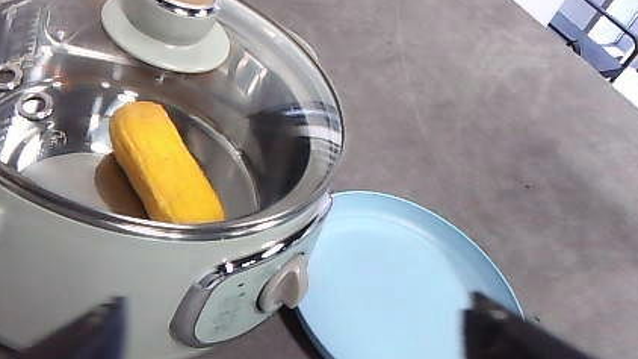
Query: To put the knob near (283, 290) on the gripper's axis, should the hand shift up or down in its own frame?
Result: down
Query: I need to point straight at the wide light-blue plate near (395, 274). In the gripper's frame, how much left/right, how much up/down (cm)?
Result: right 7.8 / down 19.0
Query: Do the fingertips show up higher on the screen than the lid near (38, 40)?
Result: no
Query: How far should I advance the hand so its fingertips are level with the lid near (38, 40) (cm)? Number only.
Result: 31.3
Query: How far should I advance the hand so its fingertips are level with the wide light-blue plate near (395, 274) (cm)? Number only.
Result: 36.7
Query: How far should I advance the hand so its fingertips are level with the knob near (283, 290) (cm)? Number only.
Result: 22.5
